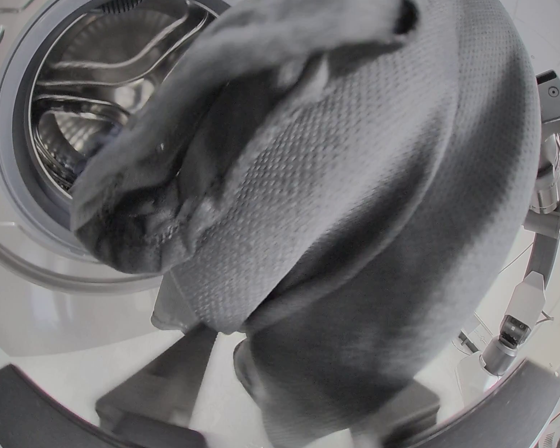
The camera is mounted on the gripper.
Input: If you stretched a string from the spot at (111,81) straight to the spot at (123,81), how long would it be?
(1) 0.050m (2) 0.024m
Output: 2
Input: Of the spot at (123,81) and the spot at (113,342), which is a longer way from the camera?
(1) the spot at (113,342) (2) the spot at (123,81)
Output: 1
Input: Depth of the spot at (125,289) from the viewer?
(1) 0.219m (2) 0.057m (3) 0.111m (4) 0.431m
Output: 1
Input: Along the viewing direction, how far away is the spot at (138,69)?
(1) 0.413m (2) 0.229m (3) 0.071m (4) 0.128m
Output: 2
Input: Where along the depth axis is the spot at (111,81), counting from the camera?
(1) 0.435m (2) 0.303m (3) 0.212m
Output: 3
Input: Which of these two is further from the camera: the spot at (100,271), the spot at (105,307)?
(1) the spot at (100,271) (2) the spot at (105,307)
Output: 2
